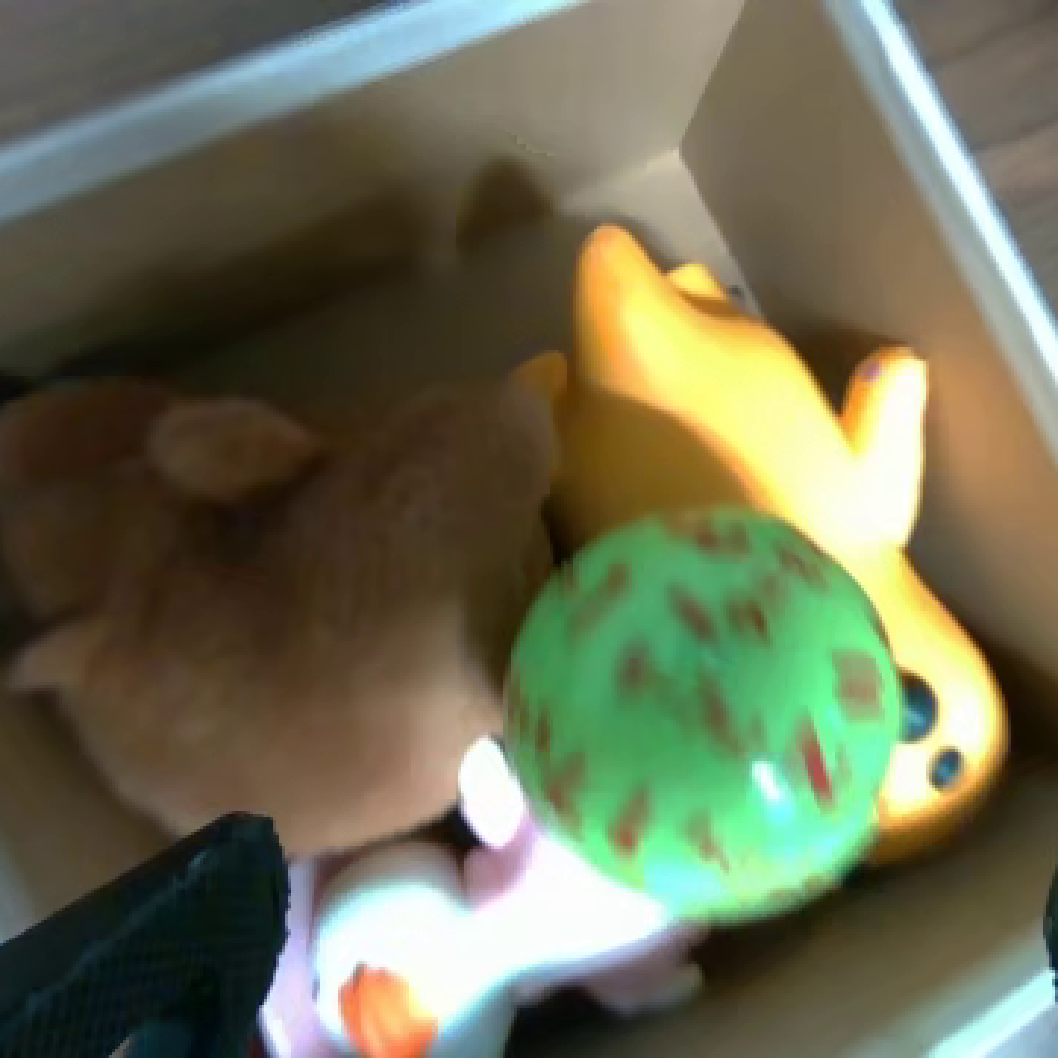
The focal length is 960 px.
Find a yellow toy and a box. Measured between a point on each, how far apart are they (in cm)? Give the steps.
Yellow toy: at (697, 424), depth ≈ 18.8 cm
Box: at (286, 233), depth ≈ 19.4 cm
Offset across the image ≈ 9.3 cm
Depth offset = 19.4 − 18.8 = 0.6 cm
Distance = √(offset across the image² + depth offset²) = √(9.3² + 0.6²) = 9.3 cm
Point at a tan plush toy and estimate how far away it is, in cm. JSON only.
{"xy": [274, 583], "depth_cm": 15.7}
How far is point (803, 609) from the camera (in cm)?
13.7
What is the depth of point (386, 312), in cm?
24.0
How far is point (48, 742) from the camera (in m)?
0.161
